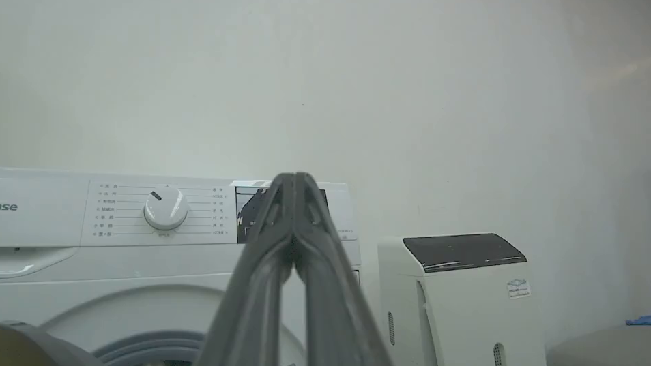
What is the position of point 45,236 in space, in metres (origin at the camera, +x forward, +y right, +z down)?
(0.384, -0.349, 0.068)

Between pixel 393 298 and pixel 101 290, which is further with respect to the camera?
pixel 393 298

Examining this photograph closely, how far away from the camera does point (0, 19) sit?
0.699m

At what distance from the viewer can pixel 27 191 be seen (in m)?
0.387

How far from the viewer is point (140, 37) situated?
83.9cm

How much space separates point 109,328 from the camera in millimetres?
397

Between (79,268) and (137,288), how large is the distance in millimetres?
74

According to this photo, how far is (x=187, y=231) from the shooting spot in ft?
1.495

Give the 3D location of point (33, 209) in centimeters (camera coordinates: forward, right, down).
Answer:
(38.6, -36.9, 3.5)

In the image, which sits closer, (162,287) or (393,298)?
(162,287)

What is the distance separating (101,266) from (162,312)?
3.85 inches

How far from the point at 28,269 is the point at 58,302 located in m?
0.056

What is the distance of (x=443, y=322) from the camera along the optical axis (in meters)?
0.782

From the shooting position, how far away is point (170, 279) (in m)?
0.423

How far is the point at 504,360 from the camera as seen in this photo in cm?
83.4

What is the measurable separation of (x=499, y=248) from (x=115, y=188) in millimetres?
916

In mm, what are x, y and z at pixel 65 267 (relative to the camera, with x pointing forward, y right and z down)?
(384, -320, 105)

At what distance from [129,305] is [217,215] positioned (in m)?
0.157

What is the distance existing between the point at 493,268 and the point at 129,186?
0.829 m

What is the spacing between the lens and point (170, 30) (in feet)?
2.854
